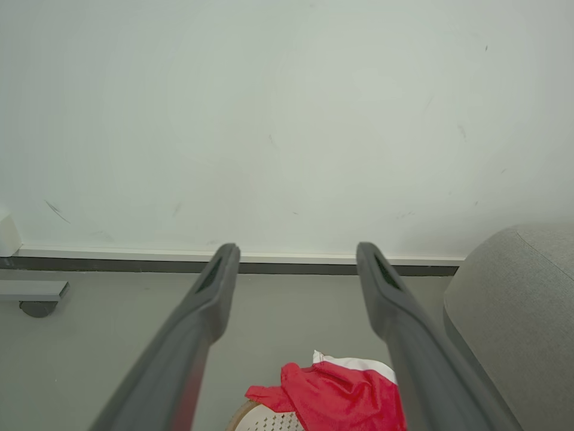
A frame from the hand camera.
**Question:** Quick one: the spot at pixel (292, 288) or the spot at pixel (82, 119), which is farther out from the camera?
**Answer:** spot at pixel (292, 288)

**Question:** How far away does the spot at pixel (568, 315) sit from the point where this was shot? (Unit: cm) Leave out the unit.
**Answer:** 39

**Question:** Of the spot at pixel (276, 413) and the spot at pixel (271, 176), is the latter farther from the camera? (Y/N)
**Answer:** Y

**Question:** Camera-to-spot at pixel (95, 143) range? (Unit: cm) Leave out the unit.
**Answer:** 60

